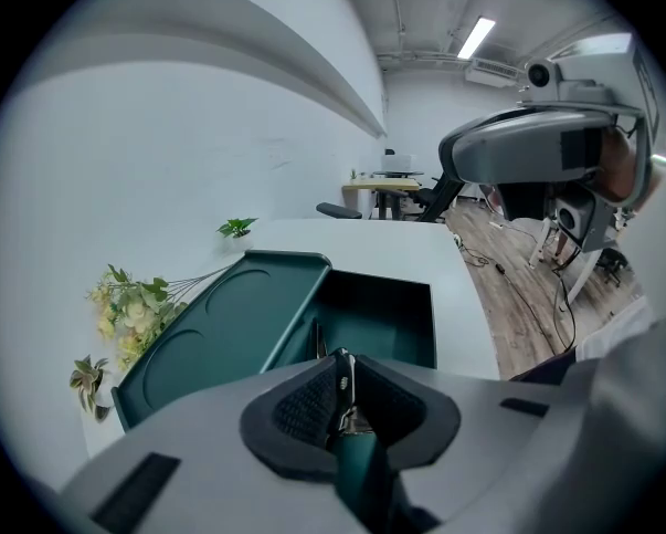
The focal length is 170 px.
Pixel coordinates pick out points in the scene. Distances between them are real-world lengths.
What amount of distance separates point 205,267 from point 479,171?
0.526 metres

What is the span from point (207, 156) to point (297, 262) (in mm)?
438

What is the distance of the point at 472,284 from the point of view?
216 millimetres

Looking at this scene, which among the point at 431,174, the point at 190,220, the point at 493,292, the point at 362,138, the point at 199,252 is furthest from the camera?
the point at 431,174

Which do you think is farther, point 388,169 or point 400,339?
point 388,169

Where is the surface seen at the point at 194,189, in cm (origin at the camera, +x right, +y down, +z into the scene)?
(-35.1, -19.6, 33.6)

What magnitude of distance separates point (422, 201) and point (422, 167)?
1.282 meters

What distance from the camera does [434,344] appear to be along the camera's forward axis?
106 mm

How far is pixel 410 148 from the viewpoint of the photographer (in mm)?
2579

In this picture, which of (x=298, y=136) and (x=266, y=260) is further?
(x=298, y=136)

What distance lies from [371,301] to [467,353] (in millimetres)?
127

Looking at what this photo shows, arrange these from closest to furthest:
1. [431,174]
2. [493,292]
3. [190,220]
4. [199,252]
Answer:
[190,220], [199,252], [493,292], [431,174]

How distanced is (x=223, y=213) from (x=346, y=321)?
1.519 ft

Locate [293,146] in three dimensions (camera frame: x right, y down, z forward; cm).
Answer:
(-18.4, -54.4, 65.4)

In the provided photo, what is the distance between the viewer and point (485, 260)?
1336mm

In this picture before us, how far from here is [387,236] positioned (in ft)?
1.274

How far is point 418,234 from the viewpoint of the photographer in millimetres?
374

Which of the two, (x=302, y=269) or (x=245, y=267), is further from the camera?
(x=245, y=267)

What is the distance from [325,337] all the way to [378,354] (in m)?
0.064

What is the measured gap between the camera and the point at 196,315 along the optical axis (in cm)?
15.1

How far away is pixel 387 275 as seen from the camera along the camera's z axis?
26.7cm

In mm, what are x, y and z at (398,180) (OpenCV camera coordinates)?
(553, -747, 1282)

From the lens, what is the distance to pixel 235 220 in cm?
40.1
